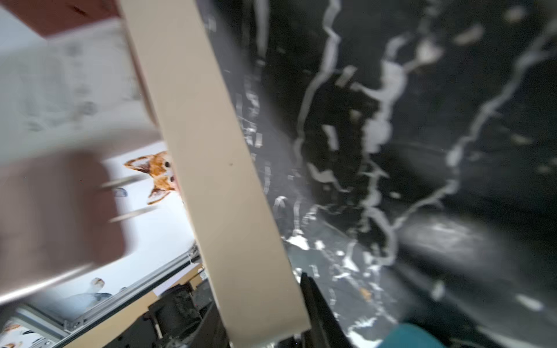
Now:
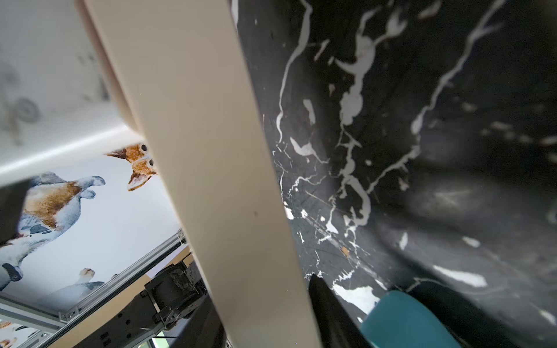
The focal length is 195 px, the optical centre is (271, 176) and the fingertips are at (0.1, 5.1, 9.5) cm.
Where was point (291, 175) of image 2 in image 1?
[308, 202]
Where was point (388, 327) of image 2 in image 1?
out of view
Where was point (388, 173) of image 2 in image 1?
[419, 209]
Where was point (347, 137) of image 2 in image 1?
[371, 165]
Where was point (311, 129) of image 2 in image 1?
[331, 155]
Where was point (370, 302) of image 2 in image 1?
out of view
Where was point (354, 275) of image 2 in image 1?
[375, 324]
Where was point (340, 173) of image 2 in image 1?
[361, 204]
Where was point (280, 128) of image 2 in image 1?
[299, 153]
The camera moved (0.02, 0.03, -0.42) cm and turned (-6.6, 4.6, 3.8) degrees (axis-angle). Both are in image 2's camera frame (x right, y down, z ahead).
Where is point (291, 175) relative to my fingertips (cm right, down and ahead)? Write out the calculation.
Match in image 1: (308, 202)
Lens distortion: small
Corrected for the turn = (308, 202) rotated by (6.6, -4.6, -3.8) degrees = (293, 177)
Disparity in x = 293 - 291 = 2 px, too small to triangulate
Depth by eye ≈ 12.5 cm
Right of the camera = (x - centre x) · depth / focal length = (291 - 271) · 12.5 / 195 = 1.3 cm
Down from the camera = (y - centre y) · depth / focal length = (175 - 176) · 12.5 / 195 = -0.1 cm
Offset = (right, down, depth) - fingertips = (1.3, -0.1, 12.5) - (0.1, 5.1, 9.5) = (1.2, -5.2, 3.0) cm
Between the fingers? no
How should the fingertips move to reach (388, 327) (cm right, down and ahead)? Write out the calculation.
Match in image 1: out of view, so can't triangulate
Depth by eye ≈ 8.8 cm
Right of the camera ≈ 5.3 cm
Down from the camera ≈ 6.4 cm
Offset = (right, down, depth) - fingertips = (5.3, 6.4, 8.8) - (0.1, 5.1, 9.5) = (5.2, 1.3, -0.7) cm
Between the fingers? no
